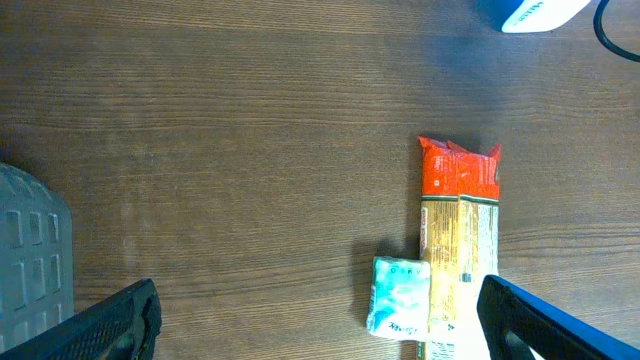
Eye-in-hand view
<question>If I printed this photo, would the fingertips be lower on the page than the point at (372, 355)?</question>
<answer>No.</answer>
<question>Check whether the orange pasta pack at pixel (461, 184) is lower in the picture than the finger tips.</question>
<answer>No.</answer>
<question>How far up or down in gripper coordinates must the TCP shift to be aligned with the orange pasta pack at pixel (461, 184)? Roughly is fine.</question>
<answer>Shift 3 in down.</answer>
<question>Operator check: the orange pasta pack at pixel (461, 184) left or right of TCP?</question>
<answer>Easy: right.</answer>
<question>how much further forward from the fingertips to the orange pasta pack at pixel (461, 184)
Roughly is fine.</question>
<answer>About 9 in, forward only.</answer>
